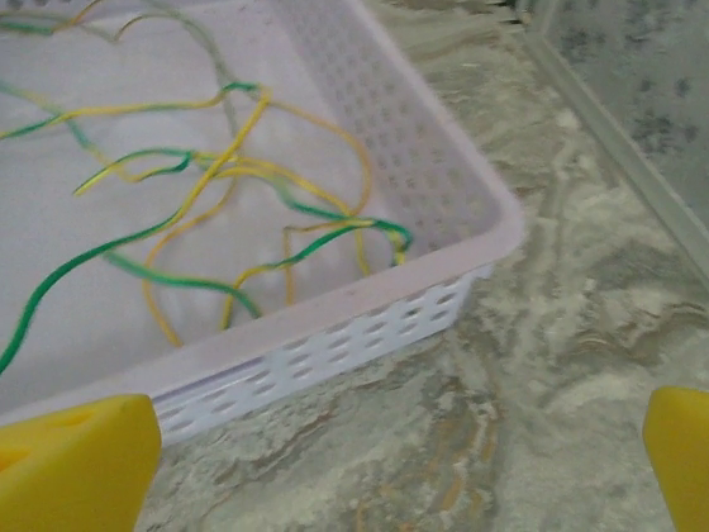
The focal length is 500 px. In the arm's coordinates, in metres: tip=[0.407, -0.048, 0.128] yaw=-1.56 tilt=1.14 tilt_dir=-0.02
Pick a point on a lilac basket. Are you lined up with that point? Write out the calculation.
Lilac basket: at (408, 166)
Spot straight below the gripper: (385, 521)
Error right in the image ≈ 0.009 m
Error up in the image ≈ 0.136 m
Image right, in the arm's axes = (cos(yaw), sin(yaw)) = (cos(-1.56), sin(-1.56)) = (0.011, -1.000)
Image up, in the arm's axes = (-sin(yaw), cos(yaw)) = (1.000, 0.011)
Move = error right * image right + error up * image up = 0.009 * (0.011, -1.000) + 0.136 * (1.000, 0.011) = (0.136, -0.008) m
Target = tip + move = (0.407, -0.048) + (0.136, -0.008) = (0.543, -0.056) m
Length of the move = sqrt(0.136^2 + (-0.008)^2) = 0.136 m
Lined up (within 0.02 m)? 0.136 >= 0.02, so no
